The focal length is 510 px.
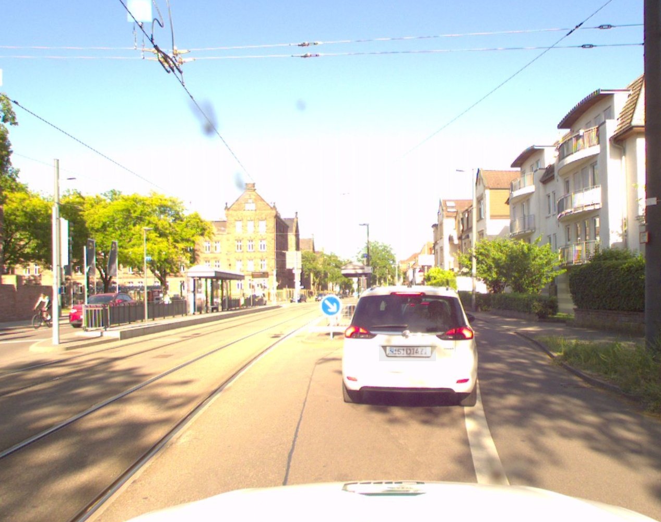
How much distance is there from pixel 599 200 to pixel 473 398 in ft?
73.1

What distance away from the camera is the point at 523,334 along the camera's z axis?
1651 centimetres

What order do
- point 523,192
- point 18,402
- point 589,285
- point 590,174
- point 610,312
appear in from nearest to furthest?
point 18,402
point 610,312
point 589,285
point 590,174
point 523,192

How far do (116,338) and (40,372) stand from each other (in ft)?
23.8

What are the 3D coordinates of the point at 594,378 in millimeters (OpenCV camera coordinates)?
(4525, 1964, 8122)

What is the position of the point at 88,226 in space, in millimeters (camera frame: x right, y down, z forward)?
(-24320, -3347, 54718)

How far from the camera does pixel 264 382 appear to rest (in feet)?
29.0

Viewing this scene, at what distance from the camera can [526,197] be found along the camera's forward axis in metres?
36.0

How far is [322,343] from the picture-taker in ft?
48.0

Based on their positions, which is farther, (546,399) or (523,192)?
(523,192)

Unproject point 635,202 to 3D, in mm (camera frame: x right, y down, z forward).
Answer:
(14290, -2667, 22466)

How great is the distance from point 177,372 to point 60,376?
7.74 ft

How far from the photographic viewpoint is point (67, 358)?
1358 centimetres

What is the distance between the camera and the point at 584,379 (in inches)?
337

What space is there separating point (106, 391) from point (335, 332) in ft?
32.6

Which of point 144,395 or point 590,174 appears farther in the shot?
point 590,174

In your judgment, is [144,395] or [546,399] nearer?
[546,399]

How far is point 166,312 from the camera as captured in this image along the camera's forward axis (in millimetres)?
28874

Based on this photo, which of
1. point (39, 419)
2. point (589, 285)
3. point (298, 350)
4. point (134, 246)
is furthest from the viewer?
point (134, 246)

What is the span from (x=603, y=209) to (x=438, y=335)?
22.3 meters

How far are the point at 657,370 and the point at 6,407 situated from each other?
947 cm

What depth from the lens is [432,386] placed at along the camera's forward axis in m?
6.00

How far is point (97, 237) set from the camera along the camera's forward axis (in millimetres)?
54655
